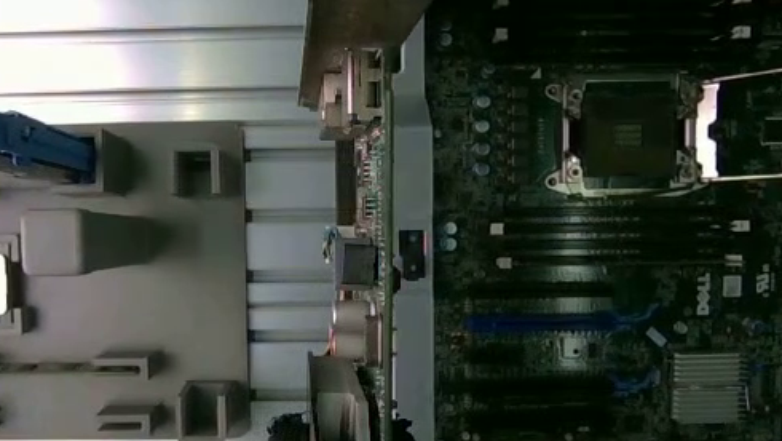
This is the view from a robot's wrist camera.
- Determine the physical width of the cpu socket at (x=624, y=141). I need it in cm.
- 8.1 cm or so.
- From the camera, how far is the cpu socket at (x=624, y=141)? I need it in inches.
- Approximately 15.2 in.
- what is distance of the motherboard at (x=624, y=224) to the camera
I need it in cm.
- It's 38.8 cm away.
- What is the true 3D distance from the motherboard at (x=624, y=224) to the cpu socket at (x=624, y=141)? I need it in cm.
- Roughly 5.1 cm.
